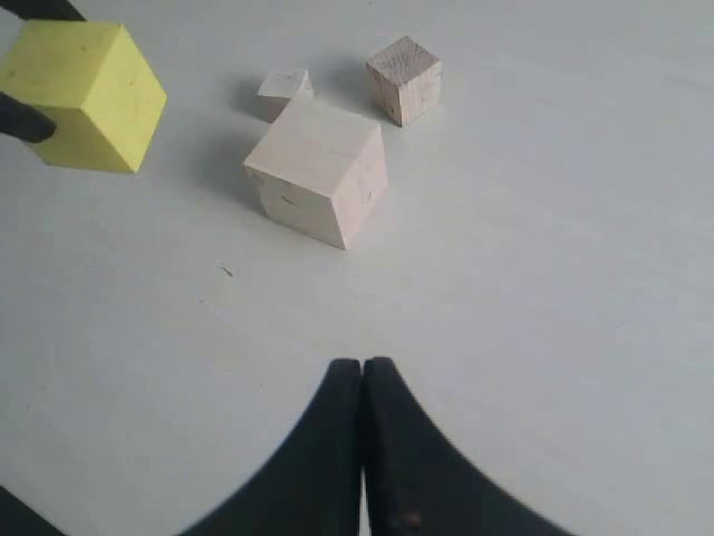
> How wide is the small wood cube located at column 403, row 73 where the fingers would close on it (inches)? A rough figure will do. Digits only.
3
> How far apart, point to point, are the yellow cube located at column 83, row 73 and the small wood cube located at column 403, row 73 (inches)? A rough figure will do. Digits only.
12
